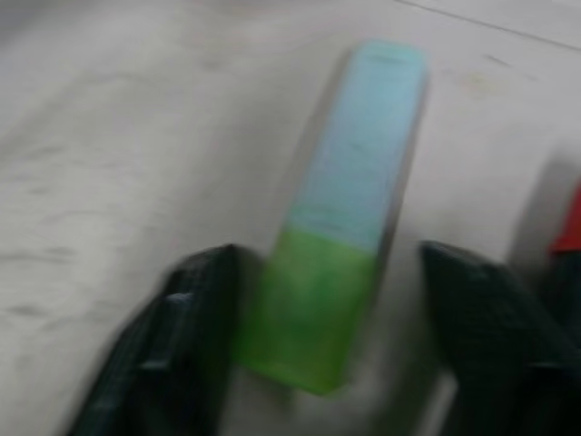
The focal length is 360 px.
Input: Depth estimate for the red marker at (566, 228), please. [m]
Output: 0.10m
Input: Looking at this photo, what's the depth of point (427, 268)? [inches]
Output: 4in
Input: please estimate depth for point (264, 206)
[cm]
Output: 11cm
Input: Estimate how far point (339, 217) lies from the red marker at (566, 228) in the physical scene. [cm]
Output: 7cm
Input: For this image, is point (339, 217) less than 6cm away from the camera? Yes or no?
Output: no
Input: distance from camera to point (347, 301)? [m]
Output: 0.08m
